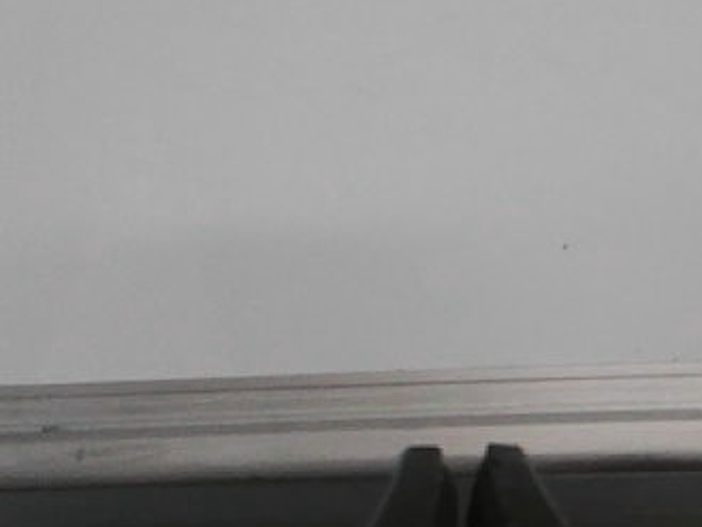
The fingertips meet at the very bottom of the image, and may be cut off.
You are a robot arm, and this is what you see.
Operator: Is the robot's tool lined up with the ledge at pixel 461,406, allowing 17 millimeters of error? Yes or no?
Robot: no
Operator: Along the approach axis only, how far from the fingertips to the ledge at pixel 461,406?
Robot: 81 millimeters
